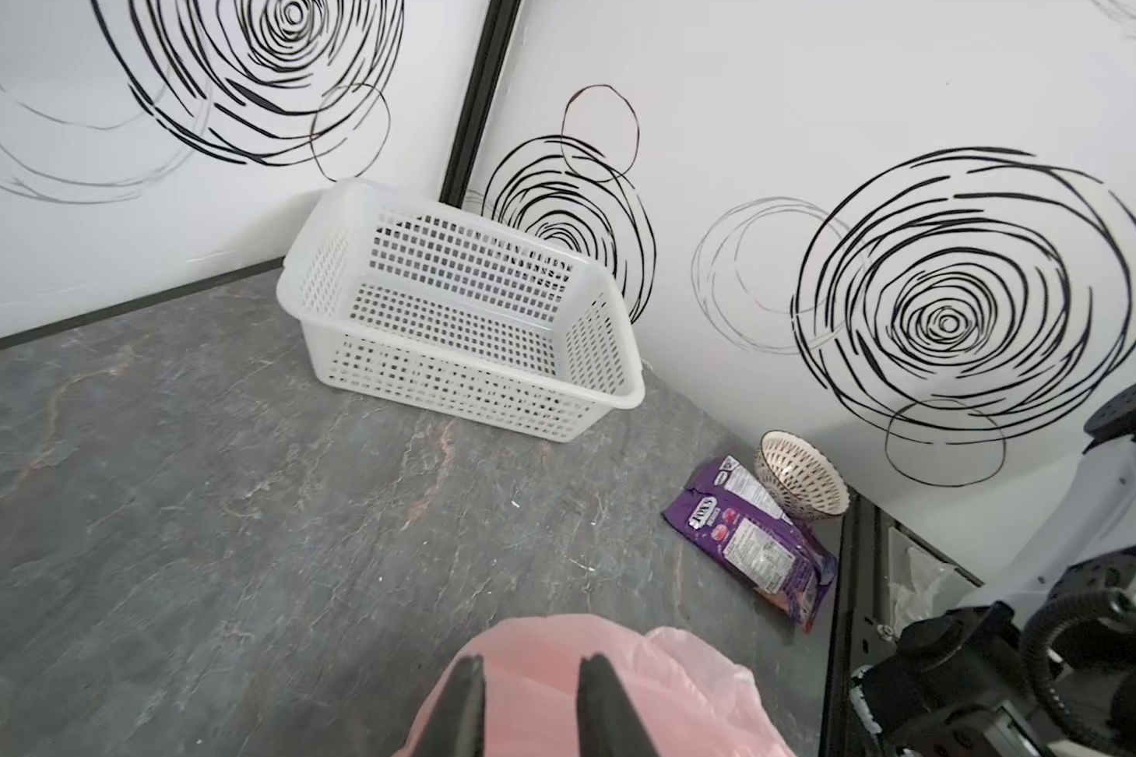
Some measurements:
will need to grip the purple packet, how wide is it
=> About 8.6 cm
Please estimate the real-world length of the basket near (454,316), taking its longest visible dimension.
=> About 35.1 cm
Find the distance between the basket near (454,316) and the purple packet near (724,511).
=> About 38.5 cm
